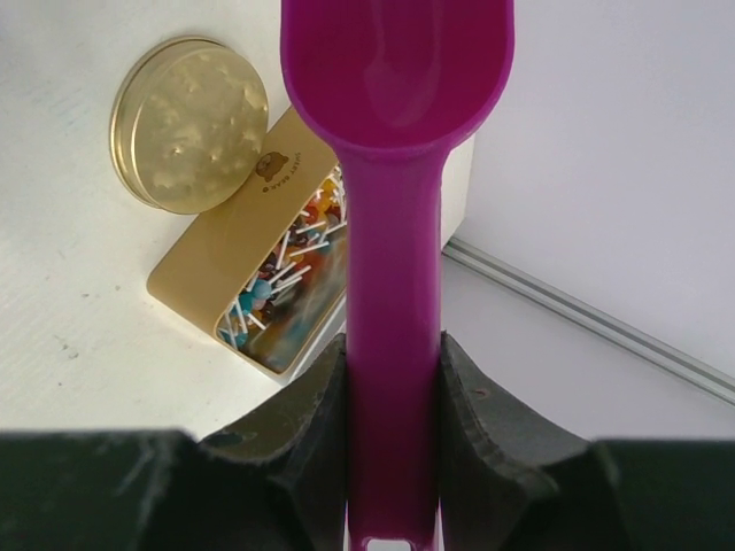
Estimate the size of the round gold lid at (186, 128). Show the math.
Physical size ≈ 7.9 cm
Edge pixels: (164, 209), (212, 41)
Size in pixels = √((212 − 164)² + (209 − 41)²) = 175 px
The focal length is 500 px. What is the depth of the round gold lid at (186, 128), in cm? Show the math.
Depth = focal length × physical size ÷ size in pixels = 500 × 7.9 ÷ 175 = 22.6 cm
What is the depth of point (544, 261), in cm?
73.6
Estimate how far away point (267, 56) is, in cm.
26.0
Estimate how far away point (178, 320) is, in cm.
30.1
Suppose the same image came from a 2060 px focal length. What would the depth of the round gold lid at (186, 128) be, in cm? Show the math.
Depth = focal length × physical size ÷ size in pixels = 2060 × 7.9 ÷ 175 = 93.0 cm
